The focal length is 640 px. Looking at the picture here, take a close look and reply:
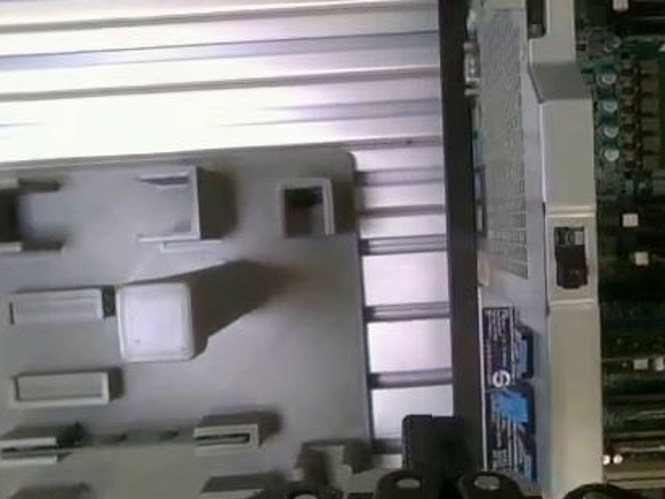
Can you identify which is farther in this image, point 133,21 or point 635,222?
point 133,21

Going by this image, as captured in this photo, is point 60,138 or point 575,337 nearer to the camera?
point 575,337

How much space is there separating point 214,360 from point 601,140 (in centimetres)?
25.0

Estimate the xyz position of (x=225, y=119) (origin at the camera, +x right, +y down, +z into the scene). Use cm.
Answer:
(-6.2, -7.6, 37.7)

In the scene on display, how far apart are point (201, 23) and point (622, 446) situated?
1.113 feet

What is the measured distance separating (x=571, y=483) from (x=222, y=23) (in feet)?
1.01

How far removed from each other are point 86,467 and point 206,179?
0.598ft

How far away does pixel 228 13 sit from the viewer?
1.233ft

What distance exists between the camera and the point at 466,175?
348 millimetres

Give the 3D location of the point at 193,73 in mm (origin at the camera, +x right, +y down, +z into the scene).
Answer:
(-81, -103, 378)

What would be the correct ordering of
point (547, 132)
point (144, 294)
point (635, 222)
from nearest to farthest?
point (547, 132)
point (144, 294)
point (635, 222)

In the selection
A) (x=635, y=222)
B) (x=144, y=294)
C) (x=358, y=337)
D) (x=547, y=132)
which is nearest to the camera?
(x=547, y=132)

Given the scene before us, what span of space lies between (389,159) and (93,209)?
0.566ft

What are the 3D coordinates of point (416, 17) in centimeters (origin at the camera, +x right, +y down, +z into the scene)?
(4.9, -13.6, 36.6)

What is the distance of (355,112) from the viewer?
0.37 m

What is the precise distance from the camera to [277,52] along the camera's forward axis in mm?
374

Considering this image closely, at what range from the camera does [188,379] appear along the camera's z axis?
0.37 m

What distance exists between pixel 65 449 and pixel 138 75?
214mm

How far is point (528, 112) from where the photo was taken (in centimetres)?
21.1

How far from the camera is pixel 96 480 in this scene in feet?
1.24

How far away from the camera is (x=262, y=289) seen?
14.58 inches

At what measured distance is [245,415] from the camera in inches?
14.41

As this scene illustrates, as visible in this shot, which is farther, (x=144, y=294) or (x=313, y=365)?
(x=313, y=365)
